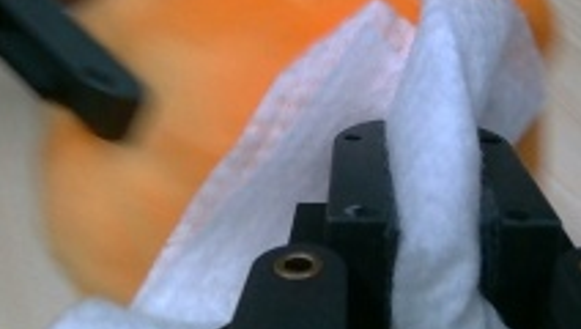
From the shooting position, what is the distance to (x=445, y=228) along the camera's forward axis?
0.08 m

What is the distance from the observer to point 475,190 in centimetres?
8.1

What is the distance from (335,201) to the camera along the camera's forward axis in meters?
0.08

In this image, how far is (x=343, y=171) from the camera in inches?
3.40

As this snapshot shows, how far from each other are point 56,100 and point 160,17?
27mm

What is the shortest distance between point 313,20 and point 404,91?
27 mm

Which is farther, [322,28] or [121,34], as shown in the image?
[121,34]

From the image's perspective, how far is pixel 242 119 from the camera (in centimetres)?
10.3

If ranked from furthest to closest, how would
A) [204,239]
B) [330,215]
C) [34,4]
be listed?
[34,4] → [204,239] → [330,215]

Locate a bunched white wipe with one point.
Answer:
[445,72]

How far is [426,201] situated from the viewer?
0.08 meters

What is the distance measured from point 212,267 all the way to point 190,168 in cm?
1.7

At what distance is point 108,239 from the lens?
0.11 metres

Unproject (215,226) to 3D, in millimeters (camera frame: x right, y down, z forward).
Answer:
(-12, 10, 100)

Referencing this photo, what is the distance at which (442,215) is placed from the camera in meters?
0.08

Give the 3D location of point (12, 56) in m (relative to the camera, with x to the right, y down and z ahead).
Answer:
(-0.060, -0.024, 0.134)

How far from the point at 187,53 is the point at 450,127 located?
56 mm

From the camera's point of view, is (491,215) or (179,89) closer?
(491,215)
